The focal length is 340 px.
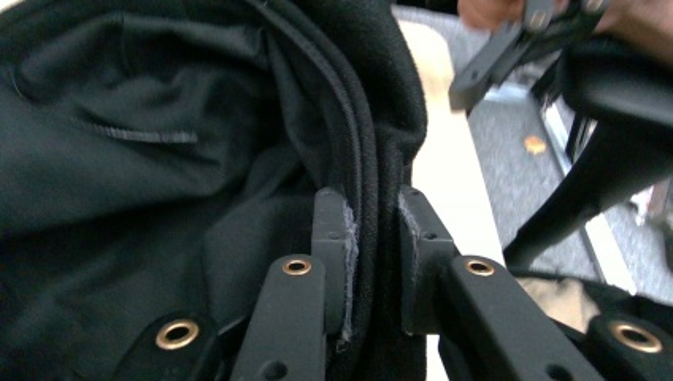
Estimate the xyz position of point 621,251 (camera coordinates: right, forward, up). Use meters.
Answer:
(0.869, 1.033, -0.188)

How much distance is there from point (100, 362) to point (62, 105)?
0.110 meters

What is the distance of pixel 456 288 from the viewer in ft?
0.208

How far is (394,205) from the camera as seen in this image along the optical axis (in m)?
0.094

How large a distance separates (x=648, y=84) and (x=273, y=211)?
28.7 centimetres

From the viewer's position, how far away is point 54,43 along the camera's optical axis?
144 mm

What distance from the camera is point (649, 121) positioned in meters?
0.241

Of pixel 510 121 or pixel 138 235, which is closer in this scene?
pixel 138 235

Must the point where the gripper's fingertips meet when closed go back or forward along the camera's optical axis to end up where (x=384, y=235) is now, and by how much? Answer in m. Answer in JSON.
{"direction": "back", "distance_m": 0.021}

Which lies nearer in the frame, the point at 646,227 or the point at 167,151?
the point at 167,151

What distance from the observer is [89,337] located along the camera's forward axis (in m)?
0.126

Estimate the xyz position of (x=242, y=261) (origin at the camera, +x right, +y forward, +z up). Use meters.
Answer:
(-0.037, 0.138, -0.029)

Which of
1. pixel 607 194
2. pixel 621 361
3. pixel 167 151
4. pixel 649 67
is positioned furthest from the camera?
pixel 607 194

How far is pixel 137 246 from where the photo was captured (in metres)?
0.156

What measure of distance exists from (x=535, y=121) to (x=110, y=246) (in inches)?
58.33

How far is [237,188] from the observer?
0.548 ft

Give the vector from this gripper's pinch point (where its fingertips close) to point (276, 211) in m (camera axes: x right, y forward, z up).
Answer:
(-0.036, 0.038, -0.003)

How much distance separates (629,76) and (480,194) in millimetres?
148

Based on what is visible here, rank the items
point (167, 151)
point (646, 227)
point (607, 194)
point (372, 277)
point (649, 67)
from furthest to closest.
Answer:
point (646, 227) → point (607, 194) → point (649, 67) → point (167, 151) → point (372, 277)

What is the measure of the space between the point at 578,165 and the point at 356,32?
1.087 feet

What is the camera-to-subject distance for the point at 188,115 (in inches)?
6.32

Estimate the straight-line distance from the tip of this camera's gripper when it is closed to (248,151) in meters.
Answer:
0.082

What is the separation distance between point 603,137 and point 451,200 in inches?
6.81

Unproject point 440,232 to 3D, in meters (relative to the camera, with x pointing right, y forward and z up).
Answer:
(0.024, 0.077, -0.010)

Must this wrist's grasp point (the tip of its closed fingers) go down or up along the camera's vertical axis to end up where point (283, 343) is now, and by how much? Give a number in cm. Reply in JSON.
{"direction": "down", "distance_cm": 1.6}

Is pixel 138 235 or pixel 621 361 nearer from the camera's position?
pixel 621 361

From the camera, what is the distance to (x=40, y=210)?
0.124 meters
